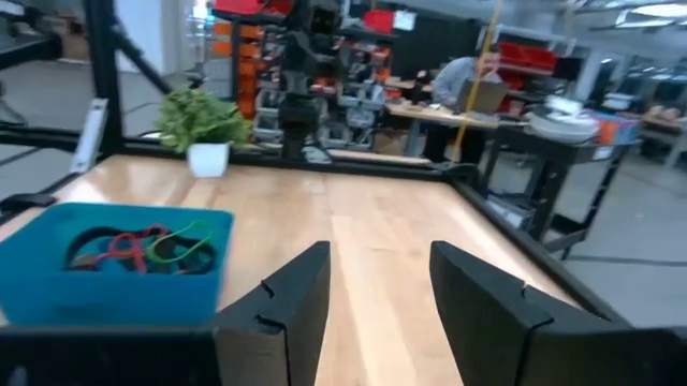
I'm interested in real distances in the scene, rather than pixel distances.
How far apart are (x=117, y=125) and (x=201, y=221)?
1.393 ft

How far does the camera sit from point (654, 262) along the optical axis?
7.768ft

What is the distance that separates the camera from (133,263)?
0.342 metres

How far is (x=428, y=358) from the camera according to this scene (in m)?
0.327

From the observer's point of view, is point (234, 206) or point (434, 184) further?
point (434, 184)

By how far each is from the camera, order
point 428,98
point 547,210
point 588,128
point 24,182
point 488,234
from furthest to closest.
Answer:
point 428,98
point 24,182
point 547,210
point 588,128
point 488,234

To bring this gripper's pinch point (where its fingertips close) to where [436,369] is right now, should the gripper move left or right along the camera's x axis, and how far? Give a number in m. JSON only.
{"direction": "right", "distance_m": 0.073}

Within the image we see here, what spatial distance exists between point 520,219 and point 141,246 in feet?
6.326

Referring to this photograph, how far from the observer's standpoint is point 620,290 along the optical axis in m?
1.982

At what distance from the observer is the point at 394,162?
2.778 feet

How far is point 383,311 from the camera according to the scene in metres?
0.380

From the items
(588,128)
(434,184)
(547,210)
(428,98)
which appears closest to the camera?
(434,184)

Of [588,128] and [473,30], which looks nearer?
[588,128]

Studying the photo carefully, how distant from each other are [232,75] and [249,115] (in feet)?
0.965

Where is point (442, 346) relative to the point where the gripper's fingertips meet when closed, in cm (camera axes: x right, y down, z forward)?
(8.6, 13.2, 23.5)

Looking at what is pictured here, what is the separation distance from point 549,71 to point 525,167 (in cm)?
139.1

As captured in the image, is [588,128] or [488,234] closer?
[488,234]

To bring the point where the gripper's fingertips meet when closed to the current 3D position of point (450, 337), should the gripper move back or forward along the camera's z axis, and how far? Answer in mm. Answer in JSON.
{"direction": "back", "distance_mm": 19}

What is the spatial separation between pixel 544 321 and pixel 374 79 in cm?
227.9

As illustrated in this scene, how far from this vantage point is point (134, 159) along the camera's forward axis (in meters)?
0.679

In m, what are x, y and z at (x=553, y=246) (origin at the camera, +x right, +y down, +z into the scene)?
(1.205, 0.295, 2.005)

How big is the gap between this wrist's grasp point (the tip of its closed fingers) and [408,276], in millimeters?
355

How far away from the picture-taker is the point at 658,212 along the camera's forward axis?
10.975 feet

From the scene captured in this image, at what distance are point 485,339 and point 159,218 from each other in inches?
15.47

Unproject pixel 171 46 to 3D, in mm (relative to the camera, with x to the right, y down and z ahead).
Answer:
(-2293, -1961, 4566)

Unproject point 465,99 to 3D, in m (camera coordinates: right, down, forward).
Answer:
(0.902, -0.720, 2.610)

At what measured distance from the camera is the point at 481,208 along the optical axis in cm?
67.4
